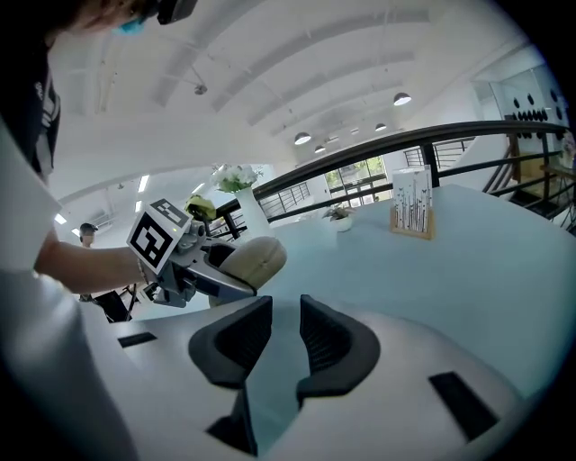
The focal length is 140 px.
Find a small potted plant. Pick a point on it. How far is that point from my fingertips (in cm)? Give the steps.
Where the fingertips would meet: at (279, 290), depth ≈ 10.7 cm
Small potted plant: at (340, 220), depth ≈ 37.9 cm
Ahead = object depth - fingertip depth = 37.9 - 10.7 = 27.2 cm
Right of the fingertips ≈ 16.1 cm
Down from the fingertips ≈ -7.1 cm
Straight-line distance = √(ahead² + right² + down²) = √(27.2² + 16.1² + (-7.1)²) = 32.4 cm
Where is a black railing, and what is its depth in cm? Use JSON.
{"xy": [358, 154], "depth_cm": 56.0}
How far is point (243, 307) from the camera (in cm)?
7.9
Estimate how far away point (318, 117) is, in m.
4.167
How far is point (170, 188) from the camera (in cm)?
353.0
